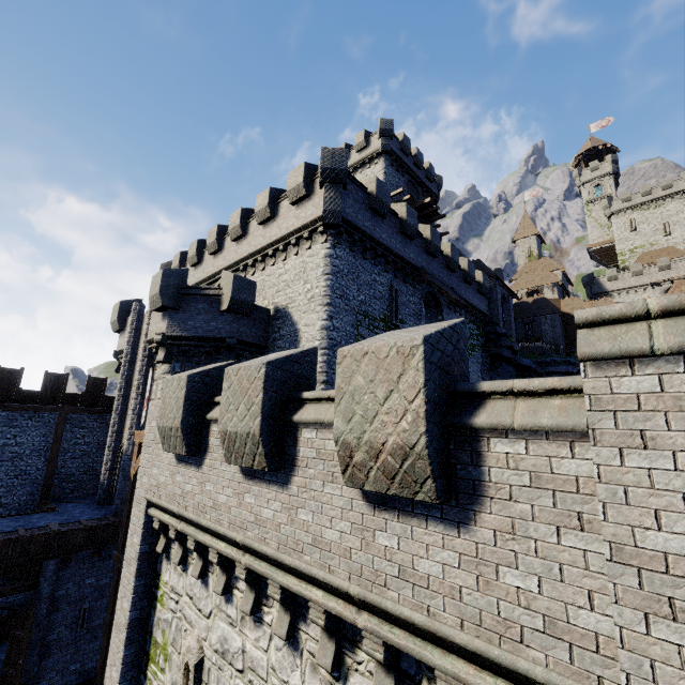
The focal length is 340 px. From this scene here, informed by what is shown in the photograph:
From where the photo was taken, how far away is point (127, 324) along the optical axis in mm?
20812

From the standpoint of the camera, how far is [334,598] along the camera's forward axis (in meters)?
4.71

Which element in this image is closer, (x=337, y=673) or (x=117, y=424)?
(x=337, y=673)

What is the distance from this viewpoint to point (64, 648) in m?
13.4

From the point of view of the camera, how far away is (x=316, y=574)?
4773mm

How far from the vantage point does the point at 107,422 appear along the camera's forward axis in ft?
69.9

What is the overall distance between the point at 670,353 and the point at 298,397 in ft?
15.4

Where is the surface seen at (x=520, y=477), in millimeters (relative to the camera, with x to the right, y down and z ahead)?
(1757, 1335, 3377)

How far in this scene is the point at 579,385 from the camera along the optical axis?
126 inches

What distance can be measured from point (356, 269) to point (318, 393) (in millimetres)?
13000

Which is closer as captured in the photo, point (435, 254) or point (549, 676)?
point (549, 676)

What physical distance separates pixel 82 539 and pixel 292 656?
13718 mm

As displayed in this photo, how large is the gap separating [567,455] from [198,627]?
8.34 metres

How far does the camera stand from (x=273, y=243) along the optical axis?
19219mm

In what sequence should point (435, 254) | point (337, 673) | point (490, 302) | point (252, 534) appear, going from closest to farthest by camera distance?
point (337, 673) → point (252, 534) → point (435, 254) → point (490, 302)

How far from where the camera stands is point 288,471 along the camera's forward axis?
5652mm

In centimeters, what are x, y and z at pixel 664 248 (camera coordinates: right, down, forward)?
(5112, -1489, 5444)

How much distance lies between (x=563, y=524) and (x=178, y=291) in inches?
693

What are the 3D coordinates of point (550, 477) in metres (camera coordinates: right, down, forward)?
(1.95, 1.27, 3.21)

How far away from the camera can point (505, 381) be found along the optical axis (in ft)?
12.1

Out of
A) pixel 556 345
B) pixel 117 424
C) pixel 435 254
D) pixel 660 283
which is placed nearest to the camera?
pixel 117 424

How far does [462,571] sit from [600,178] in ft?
277

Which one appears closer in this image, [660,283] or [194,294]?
[194,294]
